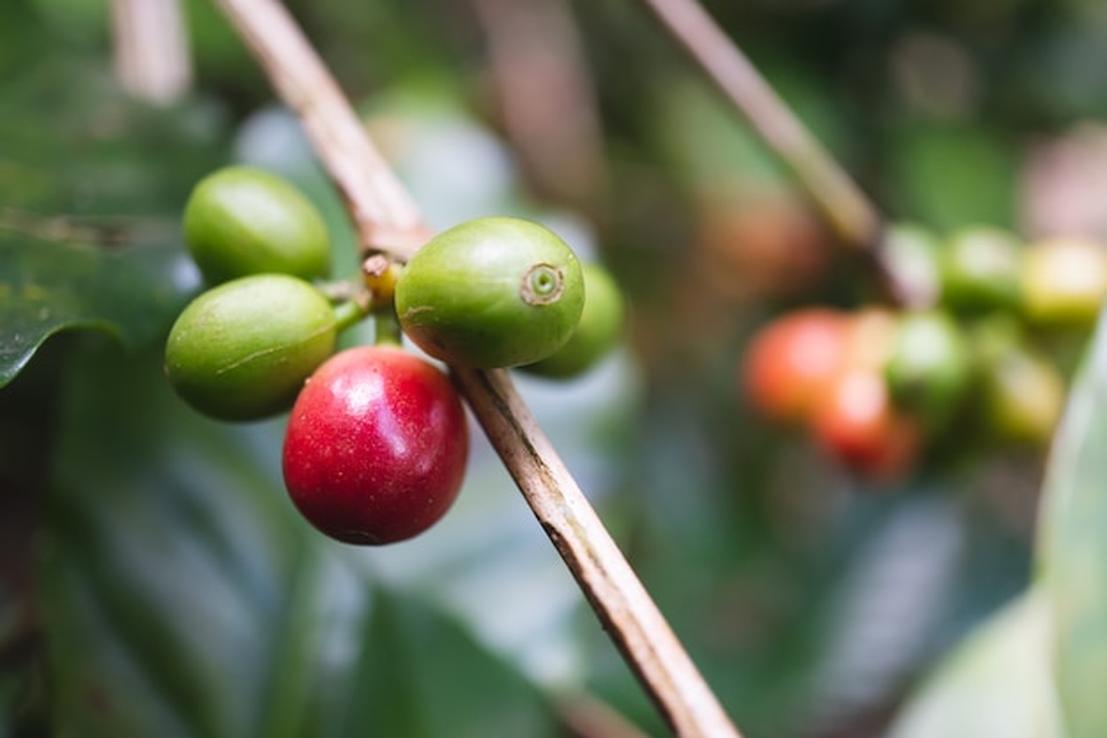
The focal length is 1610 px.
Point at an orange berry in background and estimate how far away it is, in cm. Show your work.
Position in the image: (865, 427)
Opposite edges: (832, 383), (902, 475)
Span in pixels = sqrt((902 - 832)**2 + (475 - 383)**2) = 116 px
Real span ~ 1.4 cm
Depth = focal length * real span / span in pixels = 1610 * 1.4 / 116 = 19.4 cm
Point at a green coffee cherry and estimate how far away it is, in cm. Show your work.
Position in the image: (490, 294)
Opposite edges: (396, 305), (584, 285)
Span in pixels = sqrt((584 - 396)**2 + (305 - 285)**2) = 189 px
Real span ~ 1.4 cm
Depth = focal length * real span / span in pixels = 1610 * 1.4 / 189 = 11.9 cm
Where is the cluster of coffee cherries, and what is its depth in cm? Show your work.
Position in the image: (384, 383)
Opposite edges: (168, 337), (603, 354)
Span in pixels = sqrt((603 - 168)**2 + (354 - 337)**2) = 435 px
Real span ~ 3.4 cm
Depth = focal length * real span / span in pixels = 1610 * 3.4 / 435 = 12.6 cm
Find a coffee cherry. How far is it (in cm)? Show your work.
Position in the image: (375, 446)
Opposite edges: (349, 542), (402, 349)
Span in pixels = sqrt((402 - 349)**2 + (542 - 349)**2) = 200 px
Real span ~ 1.5 cm
Depth = focal length * real span / span in pixels = 1610 * 1.5 / 200 = 12.1 cm
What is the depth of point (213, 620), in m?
0.17
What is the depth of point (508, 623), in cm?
18.6
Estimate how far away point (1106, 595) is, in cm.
15.2
